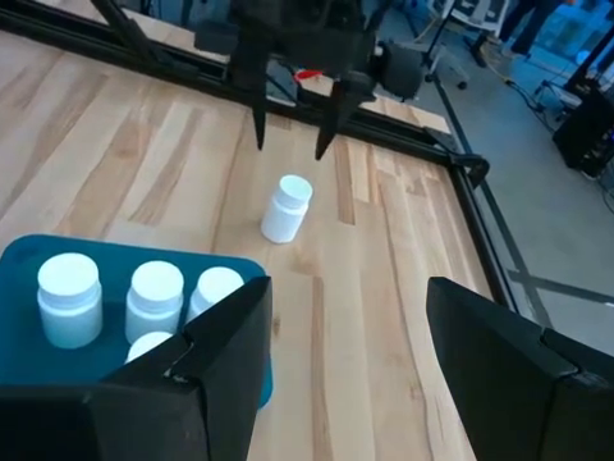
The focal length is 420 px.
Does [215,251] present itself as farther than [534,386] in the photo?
Yes

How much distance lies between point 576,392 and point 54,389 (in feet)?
0.208

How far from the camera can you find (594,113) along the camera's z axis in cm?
305.5

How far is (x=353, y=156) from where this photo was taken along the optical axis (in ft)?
2.088

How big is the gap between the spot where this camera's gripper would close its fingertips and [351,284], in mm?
356

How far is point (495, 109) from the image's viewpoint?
3464 mm

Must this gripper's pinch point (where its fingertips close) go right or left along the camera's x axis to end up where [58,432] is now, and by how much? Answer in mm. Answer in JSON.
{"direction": "left", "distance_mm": 35}

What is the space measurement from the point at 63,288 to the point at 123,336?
0.264 feet

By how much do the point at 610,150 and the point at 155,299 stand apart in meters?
3.666

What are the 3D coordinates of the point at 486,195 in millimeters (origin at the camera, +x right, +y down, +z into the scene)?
(1076, -211, 2451)

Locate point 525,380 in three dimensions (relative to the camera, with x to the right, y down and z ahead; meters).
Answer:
(0.036, 0.025, 0.068)

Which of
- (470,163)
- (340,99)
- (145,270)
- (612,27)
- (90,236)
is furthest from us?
(612,27)

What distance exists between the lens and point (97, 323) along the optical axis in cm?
32.3

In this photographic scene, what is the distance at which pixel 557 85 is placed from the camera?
410.8 cm

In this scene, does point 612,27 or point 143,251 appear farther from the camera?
point 612,27

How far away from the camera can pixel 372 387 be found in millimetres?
383

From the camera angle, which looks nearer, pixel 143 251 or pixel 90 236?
pixel 143 251

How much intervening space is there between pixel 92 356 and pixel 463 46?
15.798 feet

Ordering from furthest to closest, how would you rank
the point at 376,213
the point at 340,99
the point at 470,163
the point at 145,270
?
the point at 470,163, the point at 376,213, the point at 340,99, the point at 145,270

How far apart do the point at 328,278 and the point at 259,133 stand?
17.4 cm

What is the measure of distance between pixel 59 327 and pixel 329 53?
273mm

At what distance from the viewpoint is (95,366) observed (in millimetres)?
321

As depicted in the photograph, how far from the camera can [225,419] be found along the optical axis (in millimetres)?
66

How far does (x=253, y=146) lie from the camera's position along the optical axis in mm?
574

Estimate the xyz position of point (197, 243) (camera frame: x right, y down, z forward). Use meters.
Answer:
(-0.112, 0.014, 0.432)

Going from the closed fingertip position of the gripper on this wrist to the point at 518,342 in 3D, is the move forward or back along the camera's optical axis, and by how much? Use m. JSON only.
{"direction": "back", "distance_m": 0.038}

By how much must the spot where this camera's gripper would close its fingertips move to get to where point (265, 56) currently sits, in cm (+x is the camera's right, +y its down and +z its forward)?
(-4.6, -15.5, 22.0)
